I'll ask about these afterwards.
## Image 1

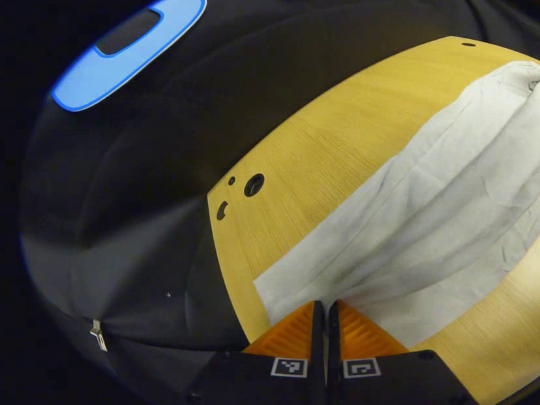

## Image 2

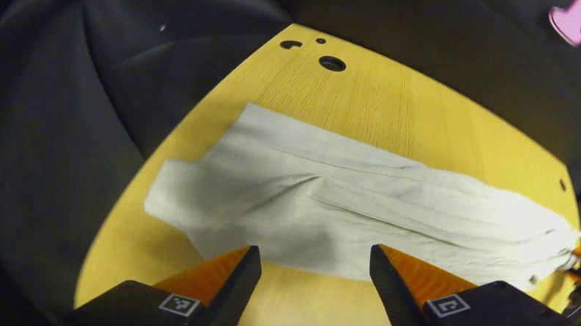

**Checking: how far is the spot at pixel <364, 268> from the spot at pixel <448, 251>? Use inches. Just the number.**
4.5

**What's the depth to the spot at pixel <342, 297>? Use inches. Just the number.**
7.6

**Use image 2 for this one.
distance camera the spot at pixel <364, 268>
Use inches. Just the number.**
8.2

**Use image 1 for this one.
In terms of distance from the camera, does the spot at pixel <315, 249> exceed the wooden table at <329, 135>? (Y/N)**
N.

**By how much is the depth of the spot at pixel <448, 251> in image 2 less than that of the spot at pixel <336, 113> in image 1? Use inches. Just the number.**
6.3

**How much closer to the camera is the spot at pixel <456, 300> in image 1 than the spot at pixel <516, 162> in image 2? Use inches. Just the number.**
10.8

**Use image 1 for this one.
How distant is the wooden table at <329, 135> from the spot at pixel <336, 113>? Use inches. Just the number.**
3.2

